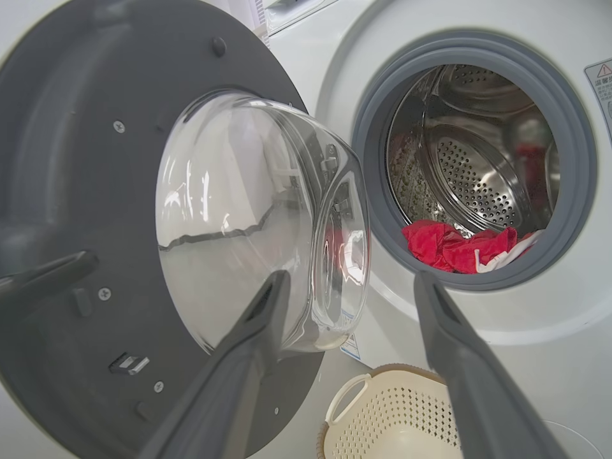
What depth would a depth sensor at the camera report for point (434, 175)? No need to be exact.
approx. 82 centimetres
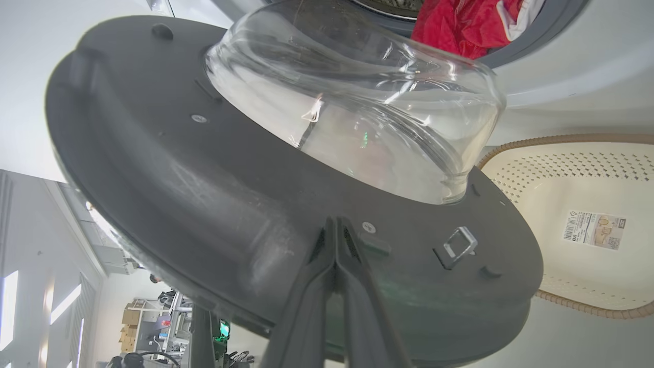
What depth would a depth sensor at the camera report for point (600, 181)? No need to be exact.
approx. 38 centimetres
